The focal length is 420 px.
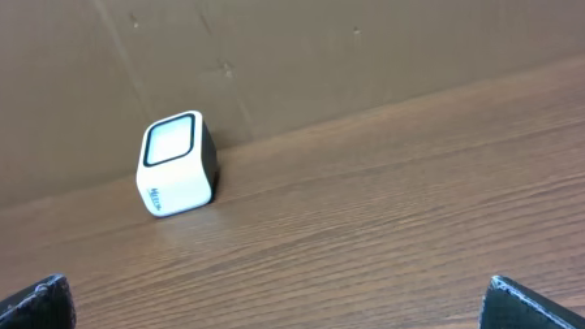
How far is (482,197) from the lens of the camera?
386 mm

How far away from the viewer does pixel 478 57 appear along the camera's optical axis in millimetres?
562

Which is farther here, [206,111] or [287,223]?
[206,111]

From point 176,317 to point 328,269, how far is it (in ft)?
0.466

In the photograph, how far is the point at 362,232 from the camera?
0.397 meters

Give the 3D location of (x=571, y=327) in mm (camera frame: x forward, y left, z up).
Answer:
(71, -45, -26)

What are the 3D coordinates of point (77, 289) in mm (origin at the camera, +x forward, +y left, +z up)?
(465, 239, -139)

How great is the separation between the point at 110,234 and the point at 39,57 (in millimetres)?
310

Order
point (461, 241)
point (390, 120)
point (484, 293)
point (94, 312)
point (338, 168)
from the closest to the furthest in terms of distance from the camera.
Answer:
point (484, 293)
point (461, 241)
point (94, 312)
point (338, 168)
point (390, 120)

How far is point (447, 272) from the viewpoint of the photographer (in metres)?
0.328

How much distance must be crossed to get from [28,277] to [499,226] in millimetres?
534

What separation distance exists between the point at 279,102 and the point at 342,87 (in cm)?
9.4

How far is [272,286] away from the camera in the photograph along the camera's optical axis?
37.3 centimetres

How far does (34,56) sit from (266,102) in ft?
1.211

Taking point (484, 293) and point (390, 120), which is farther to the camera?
point (390, 120)

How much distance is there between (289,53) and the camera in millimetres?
585

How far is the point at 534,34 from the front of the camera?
0.539 m

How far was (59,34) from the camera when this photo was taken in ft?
1.987

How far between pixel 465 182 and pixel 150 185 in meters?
0.358

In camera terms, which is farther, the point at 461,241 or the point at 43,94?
the point at 43,94

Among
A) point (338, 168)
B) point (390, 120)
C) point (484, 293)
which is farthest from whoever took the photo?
point (390, 120)

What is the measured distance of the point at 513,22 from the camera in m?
0.535

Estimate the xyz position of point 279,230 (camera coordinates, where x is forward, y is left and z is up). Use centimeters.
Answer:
(44.0, 1.4, -6.8)
